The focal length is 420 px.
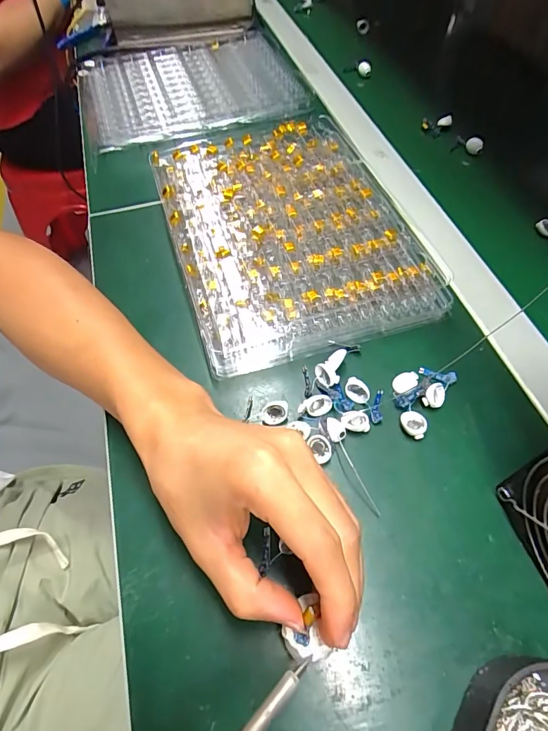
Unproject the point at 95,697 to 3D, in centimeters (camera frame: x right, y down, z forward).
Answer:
(-14.2, 26.5, 33.2)

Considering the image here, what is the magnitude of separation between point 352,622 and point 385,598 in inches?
2.90

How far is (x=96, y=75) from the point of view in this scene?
1.748 ft

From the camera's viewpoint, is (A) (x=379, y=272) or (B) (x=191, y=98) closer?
(A) (x=379, y=272)

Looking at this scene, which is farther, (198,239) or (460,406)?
(198,239)

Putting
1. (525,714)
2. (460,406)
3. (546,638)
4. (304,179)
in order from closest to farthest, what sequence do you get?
(525,714) → (546,638) → (460,406) → (304,179)

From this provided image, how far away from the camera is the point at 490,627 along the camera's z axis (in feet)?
0.745

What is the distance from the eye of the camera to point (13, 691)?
0.339m

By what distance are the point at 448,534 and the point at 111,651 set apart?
31.1 centimetres

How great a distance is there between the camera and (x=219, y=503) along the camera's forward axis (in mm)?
194

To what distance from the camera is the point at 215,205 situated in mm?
385

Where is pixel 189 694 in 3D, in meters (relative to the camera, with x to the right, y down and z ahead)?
(-0.044, 0.169, 0.214)

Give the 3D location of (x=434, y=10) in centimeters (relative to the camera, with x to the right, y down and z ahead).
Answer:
(26.7, -58.9, 69.3)

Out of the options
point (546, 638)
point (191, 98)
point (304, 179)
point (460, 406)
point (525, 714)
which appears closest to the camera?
point (525, 714)

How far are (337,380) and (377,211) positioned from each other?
167 millimetres

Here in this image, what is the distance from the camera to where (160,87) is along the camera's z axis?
0.514 meters

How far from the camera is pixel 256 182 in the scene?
0.397 m

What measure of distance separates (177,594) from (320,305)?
0.701 feet

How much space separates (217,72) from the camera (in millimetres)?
539

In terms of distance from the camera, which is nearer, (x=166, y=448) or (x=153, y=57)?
(x=166, y=448)

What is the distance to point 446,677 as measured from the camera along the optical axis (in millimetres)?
216

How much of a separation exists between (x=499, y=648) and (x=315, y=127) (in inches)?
18.68

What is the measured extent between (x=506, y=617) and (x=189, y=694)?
0.573ft
